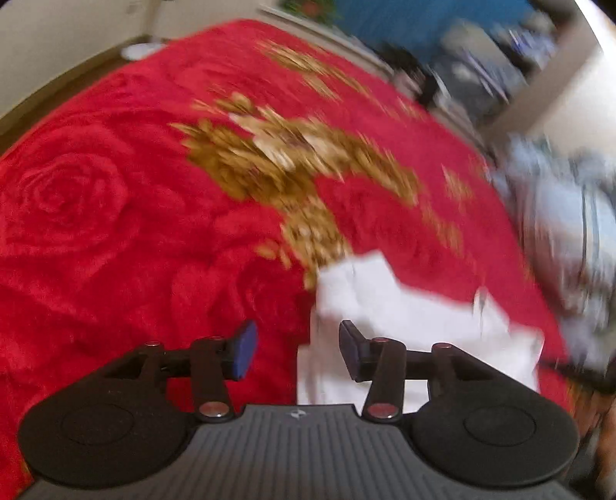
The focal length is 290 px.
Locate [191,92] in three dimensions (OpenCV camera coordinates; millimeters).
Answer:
(-177, -268, 385)

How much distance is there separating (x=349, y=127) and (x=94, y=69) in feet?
4.931

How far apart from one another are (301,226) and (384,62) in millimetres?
1909

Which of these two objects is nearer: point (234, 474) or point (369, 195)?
point (234, 474)

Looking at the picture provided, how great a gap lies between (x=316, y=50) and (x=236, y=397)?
1.325 meters

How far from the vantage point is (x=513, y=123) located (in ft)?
5.262

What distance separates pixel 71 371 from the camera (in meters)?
0.135

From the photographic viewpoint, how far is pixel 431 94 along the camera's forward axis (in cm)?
164.8

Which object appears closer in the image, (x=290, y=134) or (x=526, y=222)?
(x=290, y=134)

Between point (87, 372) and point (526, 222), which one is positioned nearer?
point (87, 372)

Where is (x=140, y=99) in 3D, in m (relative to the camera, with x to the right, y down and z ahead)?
(-0.229, -0.228, 0.319)

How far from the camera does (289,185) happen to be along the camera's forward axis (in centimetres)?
36.2

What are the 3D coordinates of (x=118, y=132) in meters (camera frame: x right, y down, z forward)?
(-0.215, -0.149, 0.266)

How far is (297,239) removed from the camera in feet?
1.025

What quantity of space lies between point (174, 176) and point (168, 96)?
0.616 feet

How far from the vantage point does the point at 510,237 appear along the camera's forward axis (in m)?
0.878

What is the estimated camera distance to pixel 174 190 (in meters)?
0.265

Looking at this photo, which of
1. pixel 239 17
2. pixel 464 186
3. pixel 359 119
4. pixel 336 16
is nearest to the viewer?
pixel 359 119

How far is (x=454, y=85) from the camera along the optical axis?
5.419 ft

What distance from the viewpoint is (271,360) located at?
21.9cm

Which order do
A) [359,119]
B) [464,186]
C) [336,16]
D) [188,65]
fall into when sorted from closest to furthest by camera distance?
[188,65], [359,119], [464,186], [336,16]

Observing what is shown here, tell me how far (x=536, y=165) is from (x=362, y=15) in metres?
1.778

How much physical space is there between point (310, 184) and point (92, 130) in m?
0.299
